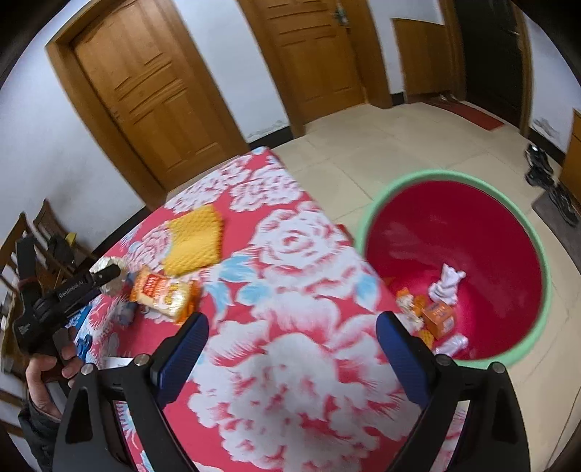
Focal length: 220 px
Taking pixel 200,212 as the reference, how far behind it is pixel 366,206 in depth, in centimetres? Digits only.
71.3
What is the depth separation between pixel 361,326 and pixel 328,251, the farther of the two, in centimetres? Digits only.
4.8
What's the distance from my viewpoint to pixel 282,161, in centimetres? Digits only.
144.2
